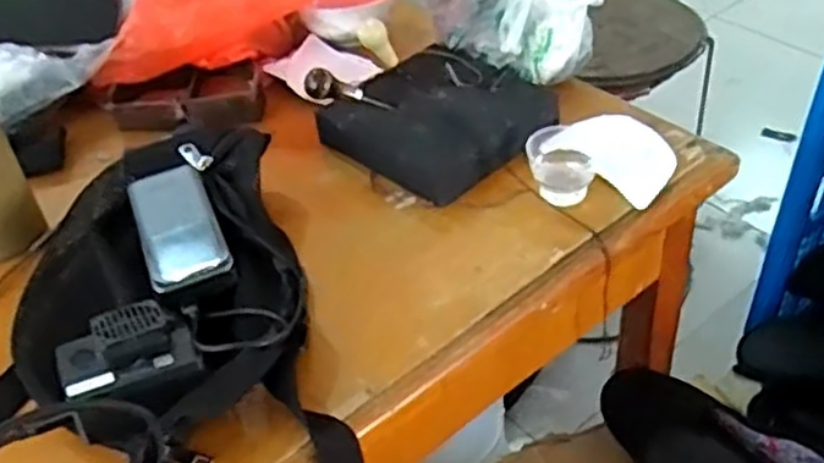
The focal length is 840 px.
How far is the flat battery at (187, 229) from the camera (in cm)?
57.4
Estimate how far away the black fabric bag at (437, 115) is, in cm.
70.1
